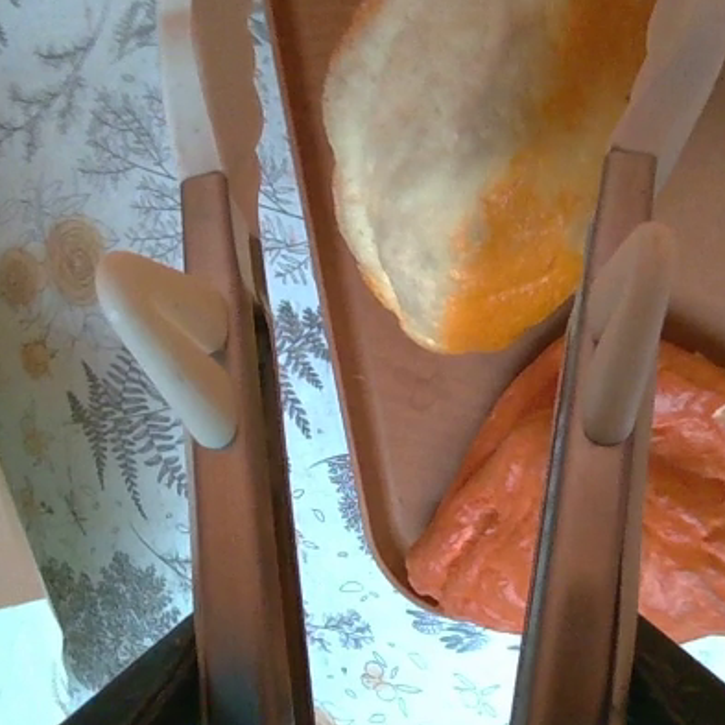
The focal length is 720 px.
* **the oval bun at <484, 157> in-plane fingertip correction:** 1.9 cm right, 4.7 cm up.
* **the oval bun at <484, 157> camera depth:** 17.1 cm.
